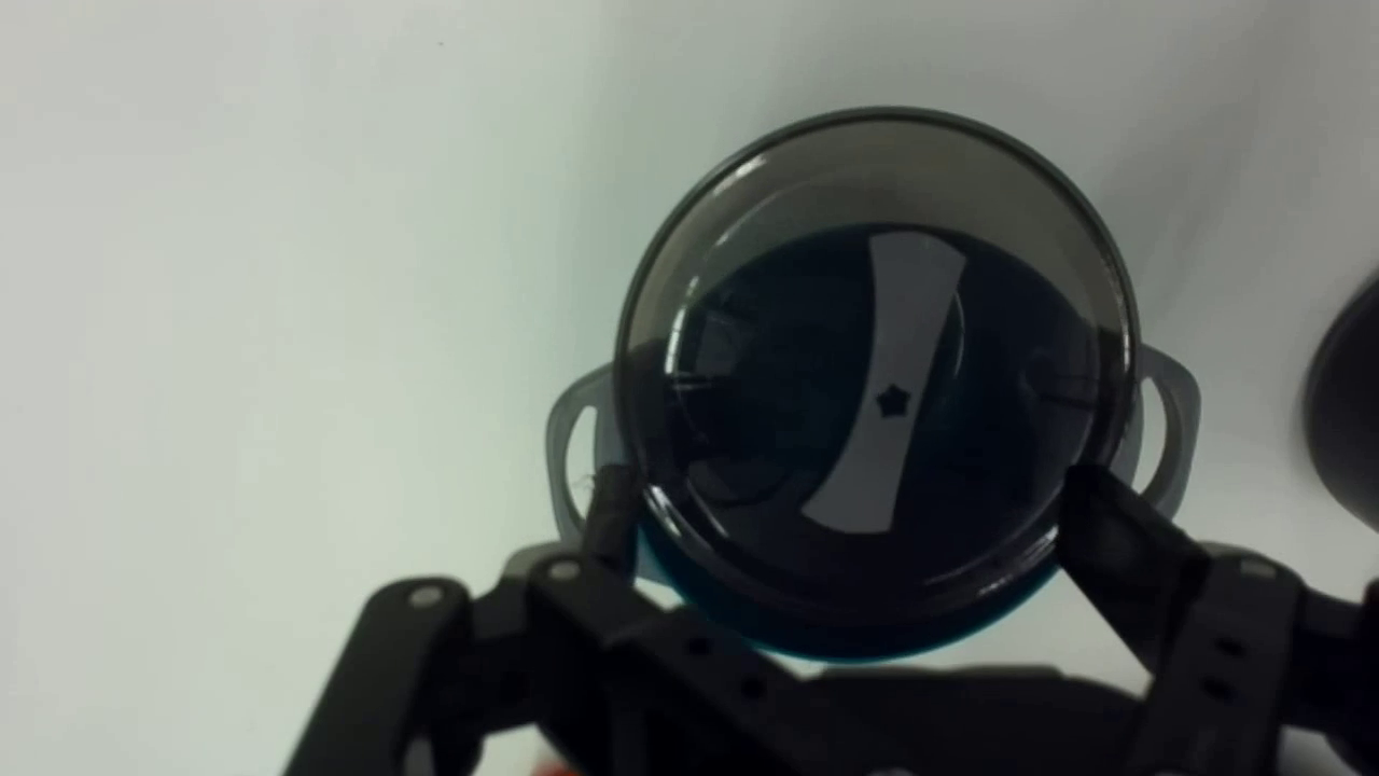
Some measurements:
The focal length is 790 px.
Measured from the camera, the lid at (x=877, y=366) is 15.6 centimeters away.
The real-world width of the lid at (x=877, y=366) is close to 11.0 centimeters.
